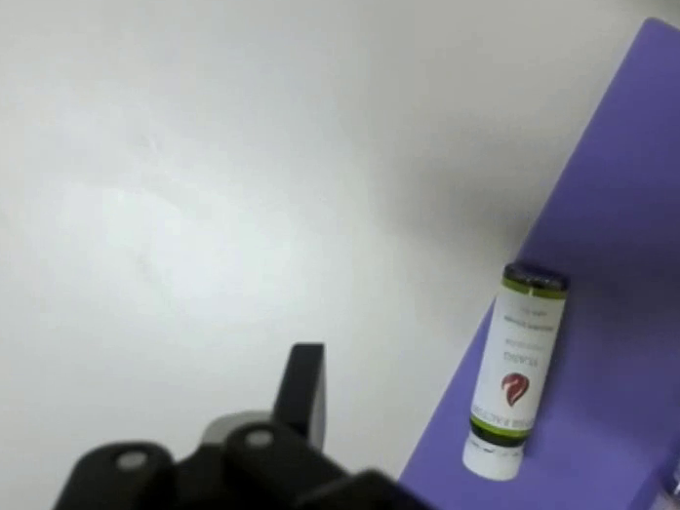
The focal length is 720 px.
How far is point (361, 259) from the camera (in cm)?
27.5
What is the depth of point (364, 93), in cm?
26.0
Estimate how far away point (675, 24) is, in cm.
24.9
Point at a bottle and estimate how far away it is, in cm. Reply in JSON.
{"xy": [512, 367], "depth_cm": 25.4}
